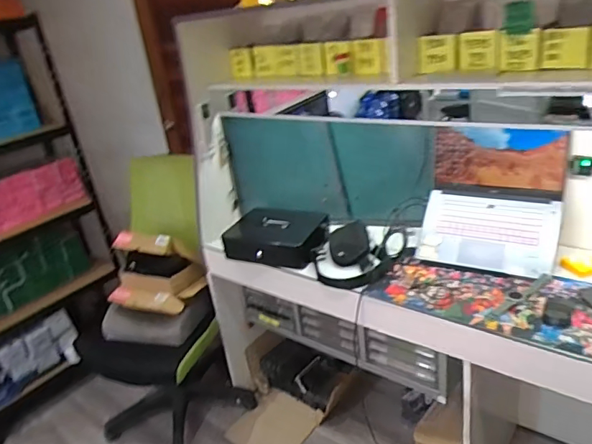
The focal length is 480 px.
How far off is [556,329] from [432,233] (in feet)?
1.430

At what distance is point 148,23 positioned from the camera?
2103 mm

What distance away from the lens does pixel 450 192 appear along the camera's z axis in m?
1.435

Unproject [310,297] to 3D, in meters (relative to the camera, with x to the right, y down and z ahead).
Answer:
(0.050, 0.254, 1.634)

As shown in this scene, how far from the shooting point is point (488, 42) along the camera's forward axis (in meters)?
1.151

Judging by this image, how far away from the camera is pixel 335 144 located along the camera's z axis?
1.574m

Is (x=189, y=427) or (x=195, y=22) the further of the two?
(x=189, y=427)

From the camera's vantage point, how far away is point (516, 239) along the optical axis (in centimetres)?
131.4

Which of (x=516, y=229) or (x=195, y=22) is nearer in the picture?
(x=516, y=229)

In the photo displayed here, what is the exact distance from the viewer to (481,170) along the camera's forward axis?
1.378 metres

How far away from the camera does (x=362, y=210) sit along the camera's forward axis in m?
1.602

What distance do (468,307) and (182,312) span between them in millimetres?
959

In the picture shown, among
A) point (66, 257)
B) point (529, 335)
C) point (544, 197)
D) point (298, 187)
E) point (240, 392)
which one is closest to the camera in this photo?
point (529, 335)

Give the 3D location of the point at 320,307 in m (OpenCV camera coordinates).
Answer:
(0.080, 0.286, 1.606)

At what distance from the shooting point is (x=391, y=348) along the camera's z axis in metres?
1.515

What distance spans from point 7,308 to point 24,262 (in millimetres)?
243

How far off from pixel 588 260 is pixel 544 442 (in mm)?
732

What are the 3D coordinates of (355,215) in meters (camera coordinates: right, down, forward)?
(0.201, -0.023, 1.636)

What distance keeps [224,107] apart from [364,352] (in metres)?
0.922

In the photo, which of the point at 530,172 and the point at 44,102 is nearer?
the point at 530,172

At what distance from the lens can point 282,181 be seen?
171.8 centimetres

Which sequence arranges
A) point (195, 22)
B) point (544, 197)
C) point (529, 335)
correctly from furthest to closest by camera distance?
point (195, 22) > point (544, 197) > point (529, 335)

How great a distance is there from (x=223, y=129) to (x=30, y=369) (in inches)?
47.07
